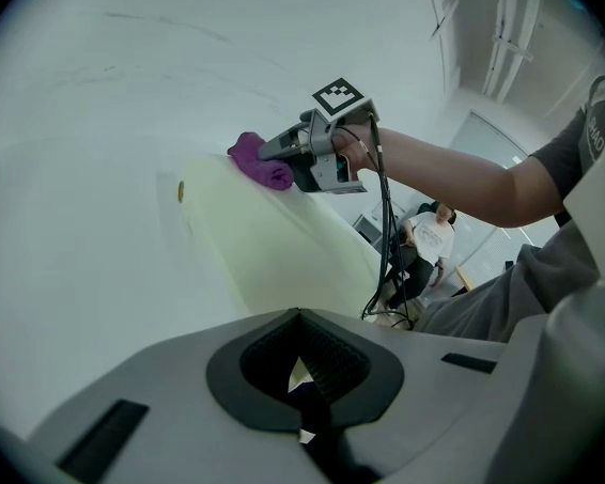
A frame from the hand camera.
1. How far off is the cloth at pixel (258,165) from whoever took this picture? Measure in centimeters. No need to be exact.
25
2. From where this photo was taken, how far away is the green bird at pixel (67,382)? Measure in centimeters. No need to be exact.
Not found
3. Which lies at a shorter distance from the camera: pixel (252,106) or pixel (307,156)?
pixel (307,156)
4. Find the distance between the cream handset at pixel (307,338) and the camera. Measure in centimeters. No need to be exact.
Not found
